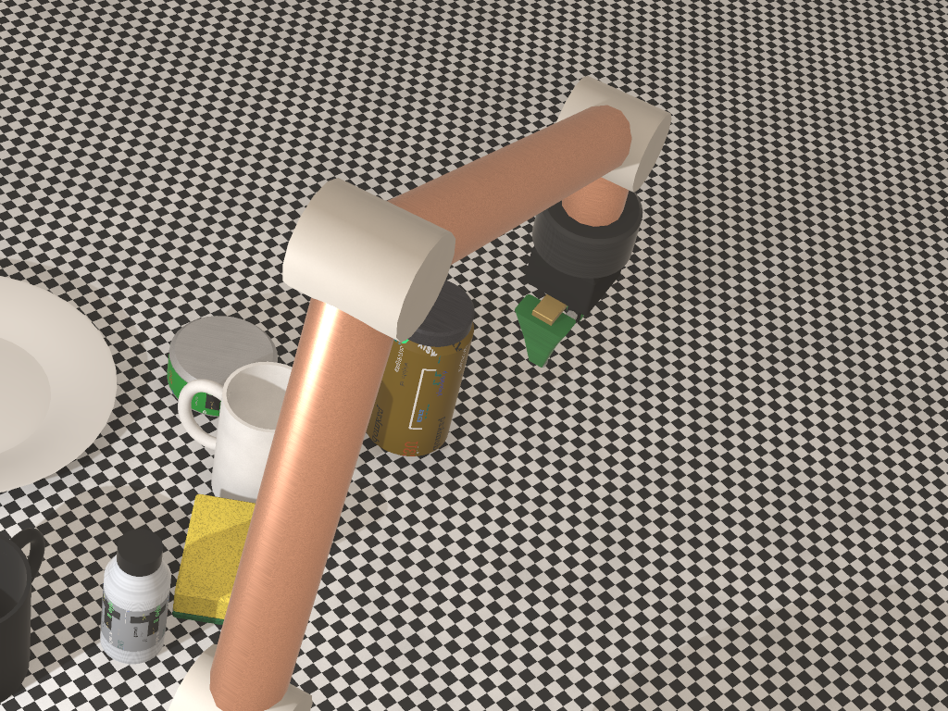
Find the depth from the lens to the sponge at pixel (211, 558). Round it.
I'd say 1.4 m.

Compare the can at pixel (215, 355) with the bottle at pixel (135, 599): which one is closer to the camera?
The closer one is the bottle.

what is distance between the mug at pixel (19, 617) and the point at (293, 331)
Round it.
About 0.4 m.

